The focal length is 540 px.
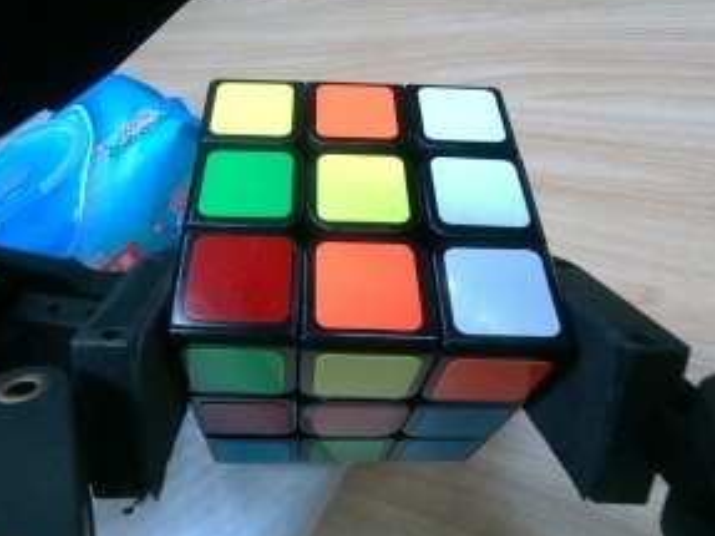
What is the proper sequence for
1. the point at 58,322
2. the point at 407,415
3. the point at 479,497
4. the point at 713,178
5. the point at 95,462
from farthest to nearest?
the point at 713,178, the point at 479,497, the point at 58,322, the point at 407,415, the point at 95,462

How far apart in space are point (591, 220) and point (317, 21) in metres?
0.294

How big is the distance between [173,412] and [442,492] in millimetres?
140

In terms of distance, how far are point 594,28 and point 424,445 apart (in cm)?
30.6

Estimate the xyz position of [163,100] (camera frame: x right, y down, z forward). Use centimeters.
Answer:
(-11.2, -9.7, 30.1)

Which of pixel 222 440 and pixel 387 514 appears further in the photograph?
pixel 387 514

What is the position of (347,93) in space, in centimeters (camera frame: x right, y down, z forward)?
(-0.2, -2.8, 8.8)

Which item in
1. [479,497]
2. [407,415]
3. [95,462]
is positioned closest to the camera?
[95,462]

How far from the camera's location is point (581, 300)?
74mm

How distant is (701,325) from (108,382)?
204mm

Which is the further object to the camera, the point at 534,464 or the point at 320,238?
the point at 534,464

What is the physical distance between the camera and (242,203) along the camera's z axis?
7.3 cm

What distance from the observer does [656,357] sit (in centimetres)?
6.5

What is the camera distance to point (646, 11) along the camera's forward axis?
1.037 ft

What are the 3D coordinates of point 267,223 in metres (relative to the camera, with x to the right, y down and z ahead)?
(-0.012, -0.006, 0.071)

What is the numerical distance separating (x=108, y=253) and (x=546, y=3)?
0.997 feet

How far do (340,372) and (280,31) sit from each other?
43.5 cm

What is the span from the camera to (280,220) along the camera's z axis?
0.236 ft

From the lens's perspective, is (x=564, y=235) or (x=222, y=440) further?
(x=564, y=235)

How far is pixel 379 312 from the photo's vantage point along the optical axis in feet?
0.216

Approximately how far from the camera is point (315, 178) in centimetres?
7.7

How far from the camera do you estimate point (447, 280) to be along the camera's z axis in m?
0.070

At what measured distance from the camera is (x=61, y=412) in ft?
0.172
